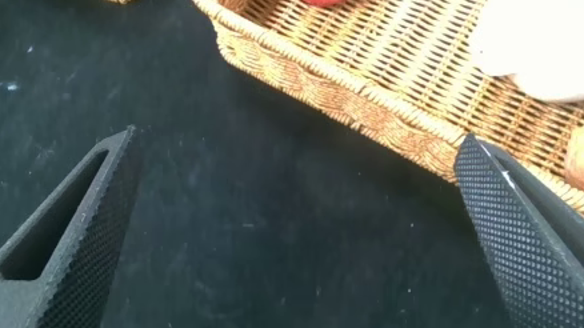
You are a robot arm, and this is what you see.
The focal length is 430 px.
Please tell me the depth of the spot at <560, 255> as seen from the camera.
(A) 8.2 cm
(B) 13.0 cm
(A)
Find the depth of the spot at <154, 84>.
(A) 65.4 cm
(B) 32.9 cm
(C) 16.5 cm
(B)
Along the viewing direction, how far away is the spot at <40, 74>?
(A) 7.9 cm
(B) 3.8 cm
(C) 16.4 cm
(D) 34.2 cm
(D)
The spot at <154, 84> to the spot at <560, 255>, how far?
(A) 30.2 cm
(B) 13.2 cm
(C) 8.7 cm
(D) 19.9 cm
(A)
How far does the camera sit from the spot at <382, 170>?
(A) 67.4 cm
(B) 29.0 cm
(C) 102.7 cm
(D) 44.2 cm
(B)
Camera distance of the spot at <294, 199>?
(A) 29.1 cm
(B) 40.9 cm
(A)
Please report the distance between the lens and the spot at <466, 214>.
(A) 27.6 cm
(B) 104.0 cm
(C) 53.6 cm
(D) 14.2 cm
(A)
